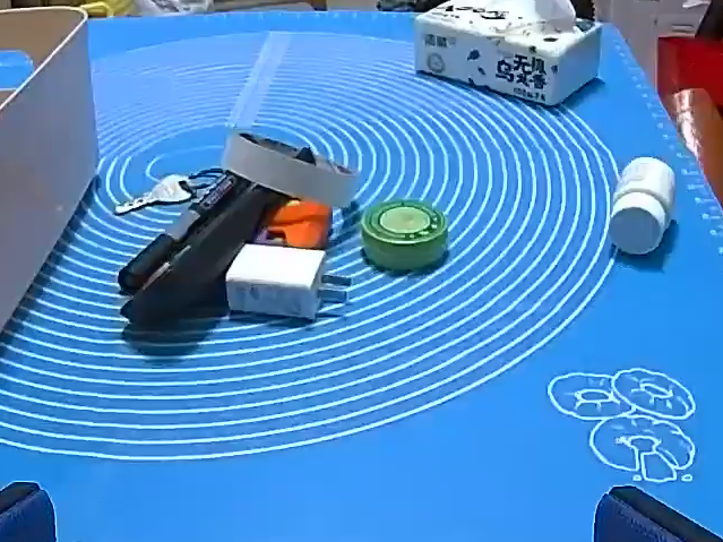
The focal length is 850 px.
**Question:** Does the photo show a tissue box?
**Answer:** Yes.

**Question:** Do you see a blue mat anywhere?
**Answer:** Yes.

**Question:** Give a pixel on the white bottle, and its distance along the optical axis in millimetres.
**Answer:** (642, 204), 461 millimeters

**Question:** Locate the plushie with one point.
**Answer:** Plushie not visible.

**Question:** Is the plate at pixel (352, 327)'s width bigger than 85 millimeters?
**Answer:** Not found.

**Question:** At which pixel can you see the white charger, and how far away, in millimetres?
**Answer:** (280, 284), 430 millimeters

